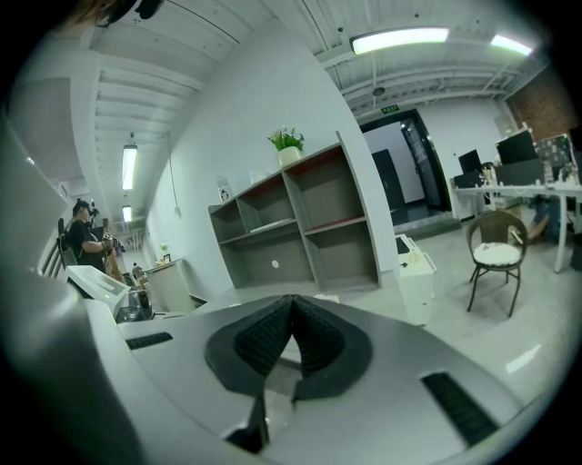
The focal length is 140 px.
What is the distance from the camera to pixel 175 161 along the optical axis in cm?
121.7

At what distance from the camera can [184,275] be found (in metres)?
1.661

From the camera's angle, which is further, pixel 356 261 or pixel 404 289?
pixel 404 289

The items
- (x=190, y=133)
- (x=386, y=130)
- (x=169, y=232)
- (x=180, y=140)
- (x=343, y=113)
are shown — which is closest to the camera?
(x=343, y=113)

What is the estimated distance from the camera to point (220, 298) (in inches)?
29.24

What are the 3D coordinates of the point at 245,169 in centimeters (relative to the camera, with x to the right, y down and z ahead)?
(-28.7, -36.1, 74.5)

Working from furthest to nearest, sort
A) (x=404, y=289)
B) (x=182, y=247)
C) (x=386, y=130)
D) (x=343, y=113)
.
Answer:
(x=386, y=130)
(x=182, y=247)
(x=404, y=289)
(x=343, y=113)

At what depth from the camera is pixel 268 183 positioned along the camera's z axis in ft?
1.991

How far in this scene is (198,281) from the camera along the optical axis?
1406mm

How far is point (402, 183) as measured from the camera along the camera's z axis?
269.1 centimetres

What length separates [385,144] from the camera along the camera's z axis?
2570 mm

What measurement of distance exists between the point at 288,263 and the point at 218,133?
102.7 cm

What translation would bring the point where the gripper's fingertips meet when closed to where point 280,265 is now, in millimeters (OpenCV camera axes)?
(-69, 149, 663)

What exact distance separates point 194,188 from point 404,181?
3971 mm

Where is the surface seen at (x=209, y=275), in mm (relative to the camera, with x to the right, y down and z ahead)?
(-845, 455, 1216)

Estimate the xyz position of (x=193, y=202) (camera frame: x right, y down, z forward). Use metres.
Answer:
(-0.947, -0.267, 1.110)

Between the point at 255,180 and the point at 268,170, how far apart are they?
0.116m

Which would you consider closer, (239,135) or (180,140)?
(239,135)

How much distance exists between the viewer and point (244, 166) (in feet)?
2.441

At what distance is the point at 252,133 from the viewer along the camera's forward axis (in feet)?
2.213

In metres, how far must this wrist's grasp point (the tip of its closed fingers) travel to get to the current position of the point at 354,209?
0.510

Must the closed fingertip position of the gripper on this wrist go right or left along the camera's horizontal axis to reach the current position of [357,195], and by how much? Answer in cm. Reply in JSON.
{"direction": "right", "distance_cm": 26.1}

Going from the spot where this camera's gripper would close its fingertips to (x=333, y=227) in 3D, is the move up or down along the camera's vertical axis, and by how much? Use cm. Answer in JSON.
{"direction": "up", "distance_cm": 6.3}

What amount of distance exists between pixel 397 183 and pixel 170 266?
15.518 feet

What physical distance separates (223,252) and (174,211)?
1.283m

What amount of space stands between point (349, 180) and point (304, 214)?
23.5 centimetres

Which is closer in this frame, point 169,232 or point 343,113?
point 343,113
